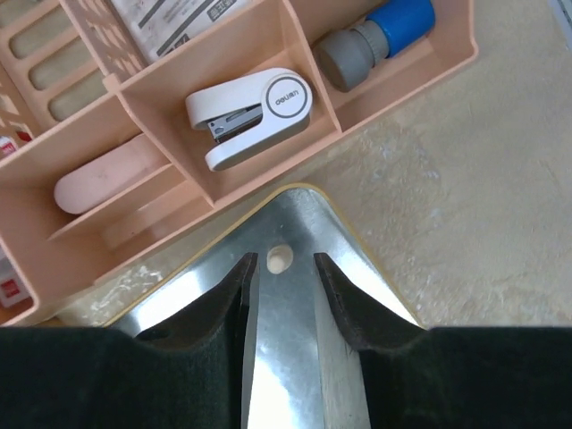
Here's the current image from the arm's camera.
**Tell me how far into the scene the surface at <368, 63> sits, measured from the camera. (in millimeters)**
217 millimeters

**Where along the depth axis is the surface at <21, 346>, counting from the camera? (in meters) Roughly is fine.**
0.03 meters

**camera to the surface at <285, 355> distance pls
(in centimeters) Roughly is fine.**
25 centimeters

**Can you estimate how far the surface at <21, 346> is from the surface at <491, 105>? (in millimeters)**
270 millimeters

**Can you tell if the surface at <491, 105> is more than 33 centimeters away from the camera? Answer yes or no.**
no

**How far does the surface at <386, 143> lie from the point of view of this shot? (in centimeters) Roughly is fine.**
25 centimeters

